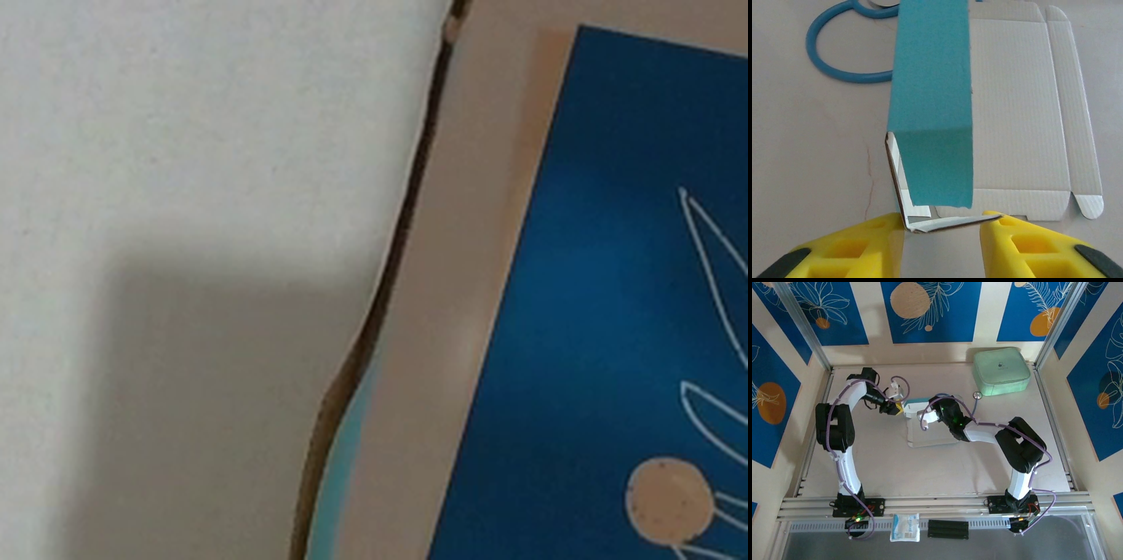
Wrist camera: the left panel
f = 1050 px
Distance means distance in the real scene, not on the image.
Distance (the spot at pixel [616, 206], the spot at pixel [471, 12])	109 mm
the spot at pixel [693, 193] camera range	461 mm
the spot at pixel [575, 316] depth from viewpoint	462 mm
